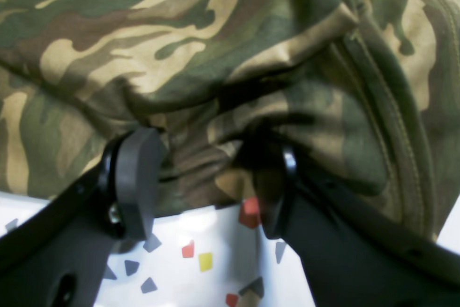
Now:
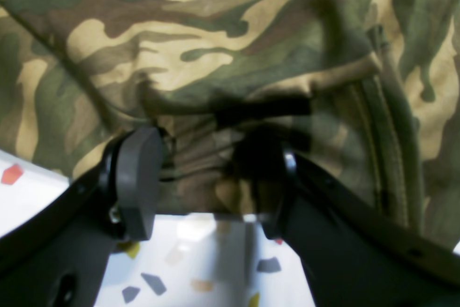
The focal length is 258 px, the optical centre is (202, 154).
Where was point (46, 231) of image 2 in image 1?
on the gripper
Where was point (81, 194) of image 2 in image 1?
on the gripper
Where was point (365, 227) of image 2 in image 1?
on the gripper
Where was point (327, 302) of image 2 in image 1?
on the gripper
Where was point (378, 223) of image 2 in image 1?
on the gripper
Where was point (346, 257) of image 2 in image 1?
on the gripper
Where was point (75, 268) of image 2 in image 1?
on the gripper
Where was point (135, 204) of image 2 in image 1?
on the gripper
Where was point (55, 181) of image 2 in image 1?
out of view
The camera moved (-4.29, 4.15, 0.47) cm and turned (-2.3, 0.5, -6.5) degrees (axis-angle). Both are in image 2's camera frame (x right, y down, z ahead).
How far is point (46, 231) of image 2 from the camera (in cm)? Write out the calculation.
Same point in image 1: it moves with the camera, so can't triangulate
Depth ≈ 6.2 cm
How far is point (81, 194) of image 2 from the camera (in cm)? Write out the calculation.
Same point in image 1: it moves with the camera, so can't triangulate
Depth ≈ 7.5 cm
